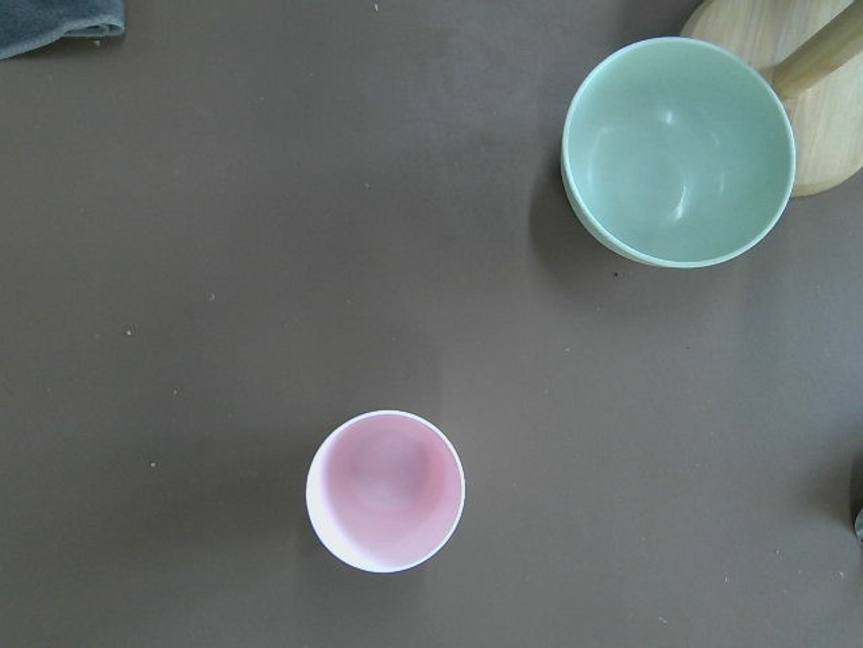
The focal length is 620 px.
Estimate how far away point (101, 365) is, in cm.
38.0
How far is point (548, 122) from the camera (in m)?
0.408
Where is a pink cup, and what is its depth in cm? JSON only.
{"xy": [384, 485], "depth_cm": 37.9}
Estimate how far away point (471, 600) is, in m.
0.378
